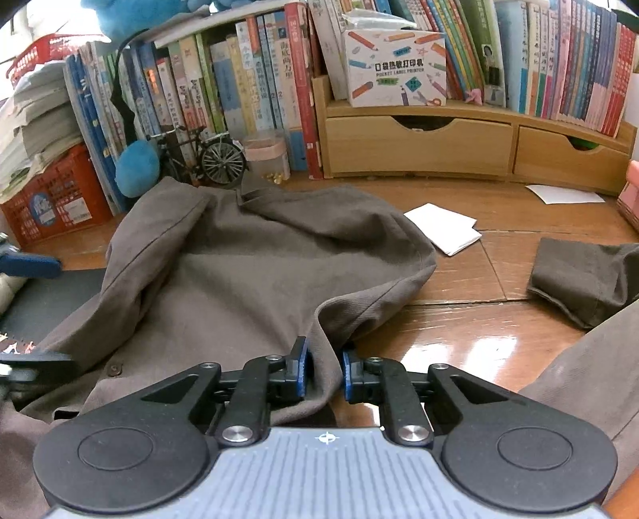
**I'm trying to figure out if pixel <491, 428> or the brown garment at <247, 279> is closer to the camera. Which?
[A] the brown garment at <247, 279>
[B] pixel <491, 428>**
B

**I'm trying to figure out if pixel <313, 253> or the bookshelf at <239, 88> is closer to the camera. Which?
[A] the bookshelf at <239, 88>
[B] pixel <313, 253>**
B

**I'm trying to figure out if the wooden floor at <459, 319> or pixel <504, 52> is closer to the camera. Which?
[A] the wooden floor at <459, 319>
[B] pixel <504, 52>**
A

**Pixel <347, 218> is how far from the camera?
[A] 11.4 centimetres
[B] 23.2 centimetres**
B

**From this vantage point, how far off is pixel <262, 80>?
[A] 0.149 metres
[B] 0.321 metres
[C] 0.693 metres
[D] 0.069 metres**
B

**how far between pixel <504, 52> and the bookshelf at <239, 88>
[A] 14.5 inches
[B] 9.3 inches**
A

